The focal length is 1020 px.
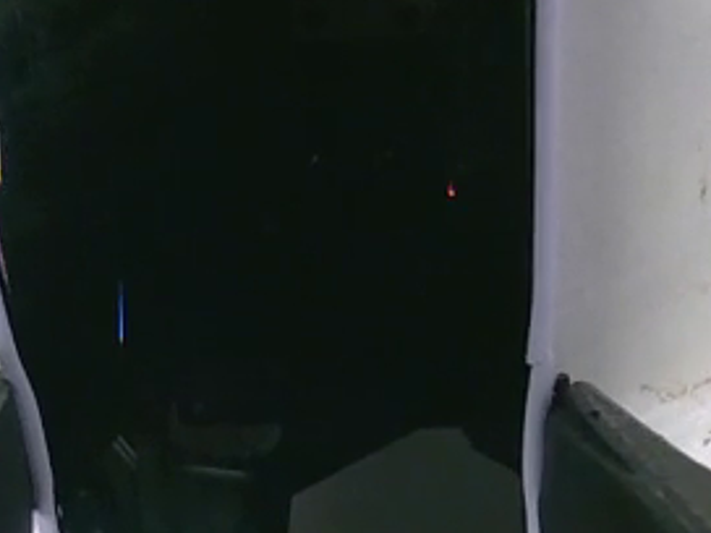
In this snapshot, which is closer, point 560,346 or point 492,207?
point 492,207

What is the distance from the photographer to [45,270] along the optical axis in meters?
0.130

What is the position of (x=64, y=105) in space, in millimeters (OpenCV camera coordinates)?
(-35, -19, 122)

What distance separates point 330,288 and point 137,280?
0.99 inches

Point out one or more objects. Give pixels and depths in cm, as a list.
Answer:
- phone [236, 168]: 12.6 cm

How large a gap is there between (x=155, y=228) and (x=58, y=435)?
0.102ft

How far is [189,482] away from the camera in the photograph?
14.2 centimetres

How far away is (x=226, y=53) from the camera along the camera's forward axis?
0.120 metres

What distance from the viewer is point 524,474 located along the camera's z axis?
0.476ft

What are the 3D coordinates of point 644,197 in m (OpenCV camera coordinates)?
(0.040, -0.010, 0.143)

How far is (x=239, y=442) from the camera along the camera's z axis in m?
0.141

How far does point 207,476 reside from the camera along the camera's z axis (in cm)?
14.2

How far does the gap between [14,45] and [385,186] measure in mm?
48

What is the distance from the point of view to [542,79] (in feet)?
0.415

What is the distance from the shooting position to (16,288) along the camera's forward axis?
0.130 metres

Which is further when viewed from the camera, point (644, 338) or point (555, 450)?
point (644, 338)

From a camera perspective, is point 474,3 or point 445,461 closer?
point 474,3
